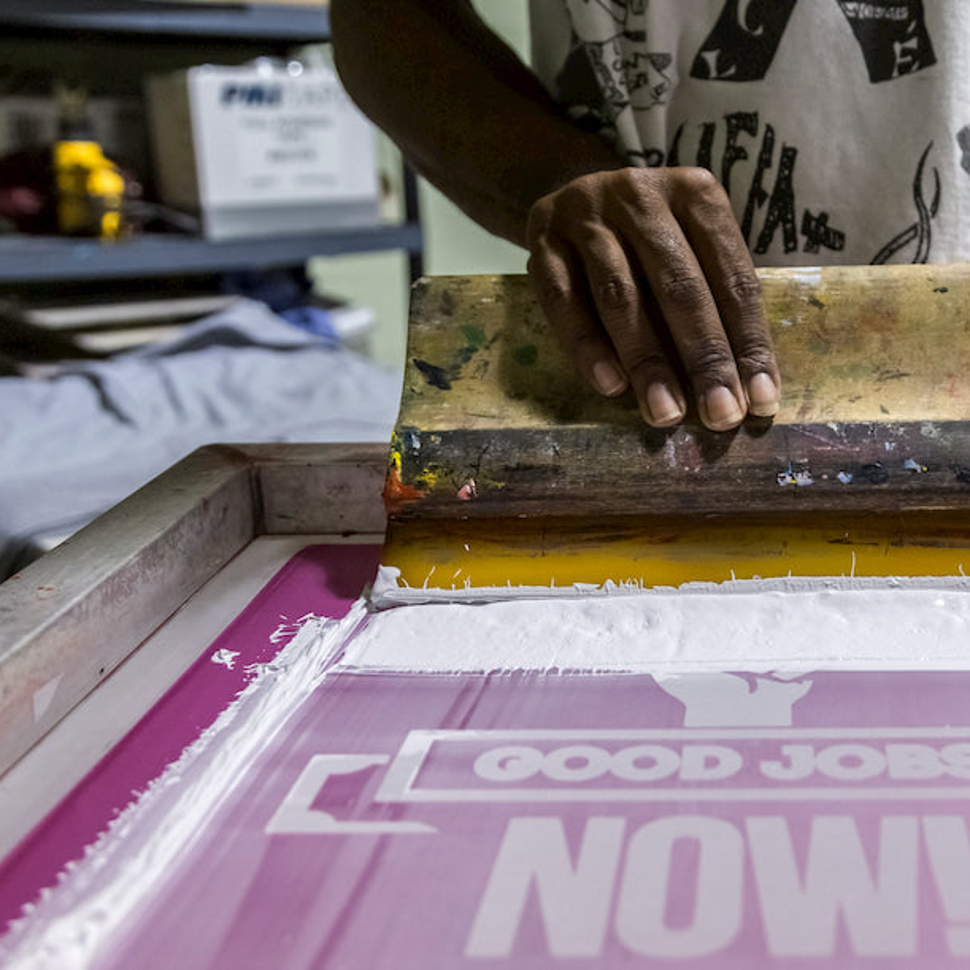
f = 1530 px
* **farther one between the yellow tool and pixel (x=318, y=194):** Pixel (x=318, y=194).
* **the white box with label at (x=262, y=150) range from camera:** 182.1 cm.
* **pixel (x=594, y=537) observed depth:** 72.6 cm.
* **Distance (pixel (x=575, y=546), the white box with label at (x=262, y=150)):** 125.2 cm.
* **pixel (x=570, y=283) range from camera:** 72.0 cm.
